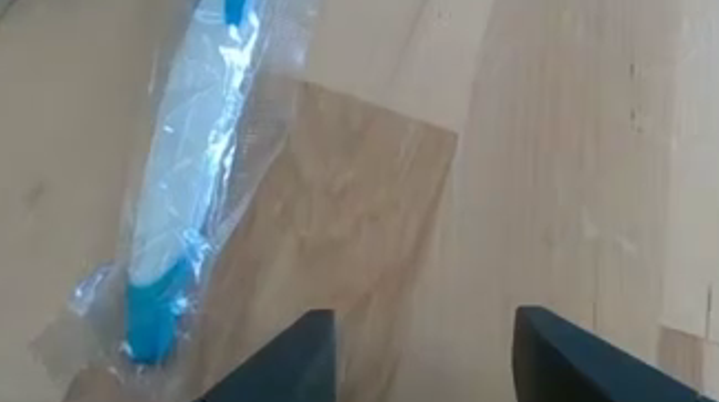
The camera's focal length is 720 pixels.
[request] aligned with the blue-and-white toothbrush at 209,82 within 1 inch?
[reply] No.
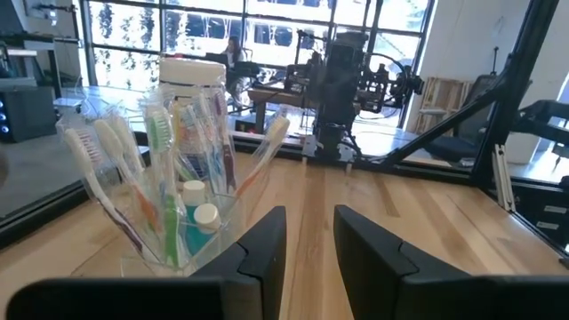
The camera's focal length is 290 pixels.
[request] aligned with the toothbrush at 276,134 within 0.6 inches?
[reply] No.
